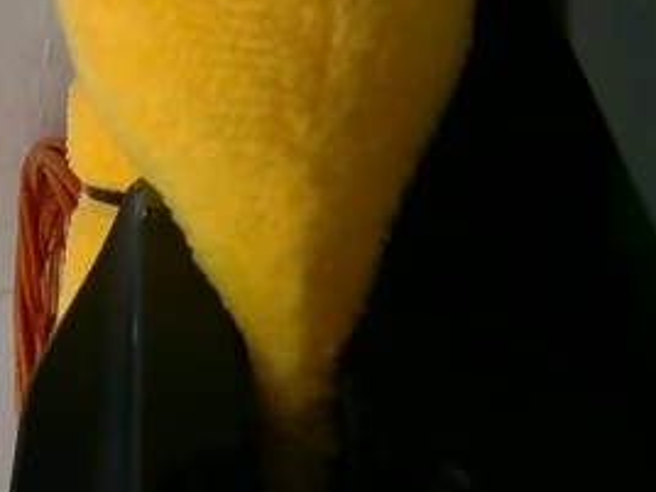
In this picture, how far from the camera is the spot at (x=130, y=28)? Roughly is fine. Tell me briefly.
7 cm.
What's the depth to the spot at (x=28, y=50)? Roughly is fine. Tell me briefly.
I'd estimate 38 cm.
Quick one: depth of the spot at (x=211, y=436)? Roughly is fine. Tell me briefly.
Estimated at 6 cm.
Work out how far the spot at (x=272, y=140) is from the camera's viewpoint. Roughly is fine. Tell me briefly.
7 cm, roughly.
What's the straight distance from the spot at (x=28, y=50) over to the spot at (x=130, y=28)? Roughly is fine. Tell me briefly.
About 33 cm, straight-line.
Less than 10 cm between the lens and the spot at (x=140, y=23)? Write 1 for yes and 0 for no.
1
